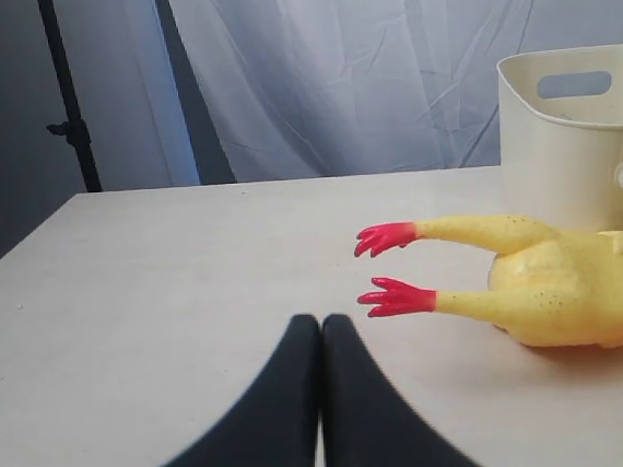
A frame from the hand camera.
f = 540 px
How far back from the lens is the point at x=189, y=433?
0.365 m
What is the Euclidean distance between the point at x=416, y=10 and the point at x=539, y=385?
0.544 m
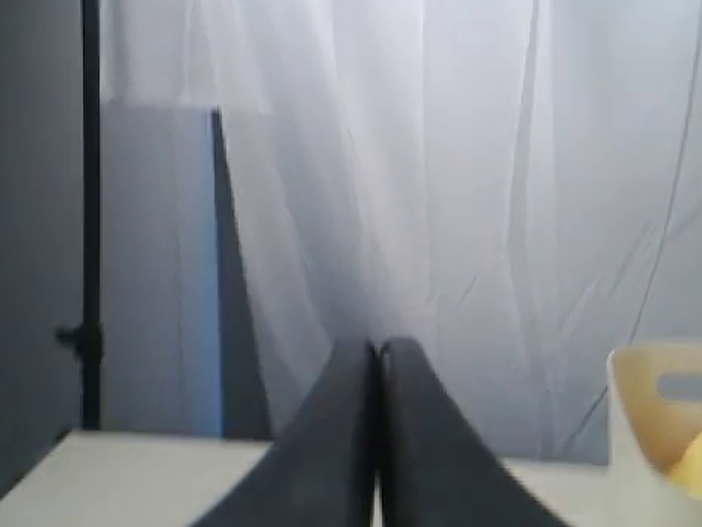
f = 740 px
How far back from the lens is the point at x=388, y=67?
0.844 m
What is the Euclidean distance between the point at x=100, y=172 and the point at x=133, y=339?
0.414 m
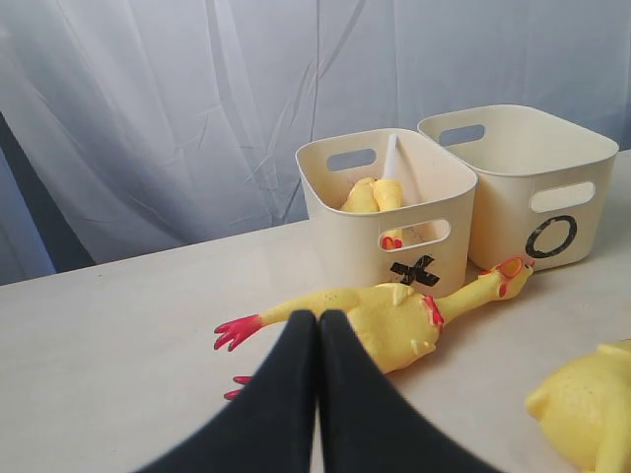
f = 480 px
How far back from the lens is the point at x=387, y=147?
0.719 m
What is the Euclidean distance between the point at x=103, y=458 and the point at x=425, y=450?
0.470 m
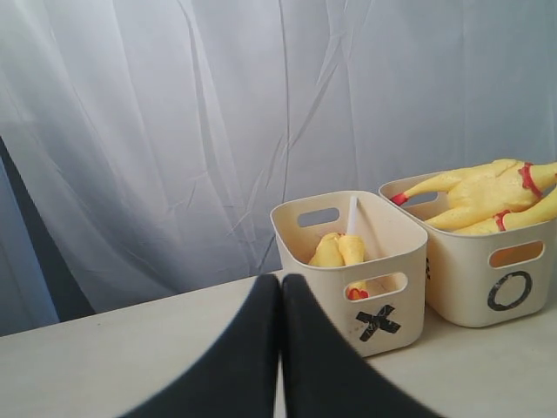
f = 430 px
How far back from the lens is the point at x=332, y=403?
0.062 m
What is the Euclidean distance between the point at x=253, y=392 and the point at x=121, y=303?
1.107 m
